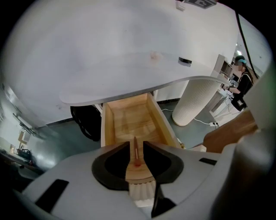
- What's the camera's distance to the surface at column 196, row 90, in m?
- Around 0.418 metres.
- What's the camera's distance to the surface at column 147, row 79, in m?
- Around 0.131 metres.
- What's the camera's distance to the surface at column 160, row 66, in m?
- Around 0.190 metres.
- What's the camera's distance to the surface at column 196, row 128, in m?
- Around 0.708 metres.
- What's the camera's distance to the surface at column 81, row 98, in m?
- Around 0.106 metres.
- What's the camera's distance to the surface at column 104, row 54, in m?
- Around 0.433 metres.
